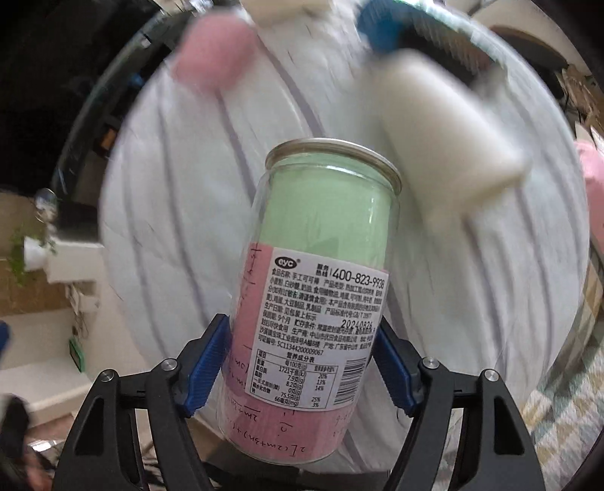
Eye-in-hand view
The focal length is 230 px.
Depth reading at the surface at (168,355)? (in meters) 0.18
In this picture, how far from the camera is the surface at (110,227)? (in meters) 0.20
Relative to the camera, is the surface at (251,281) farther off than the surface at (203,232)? No
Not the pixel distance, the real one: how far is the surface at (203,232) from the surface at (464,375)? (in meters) 0.18
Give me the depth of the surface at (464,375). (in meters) 0.07
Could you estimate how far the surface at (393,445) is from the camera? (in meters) 0.13
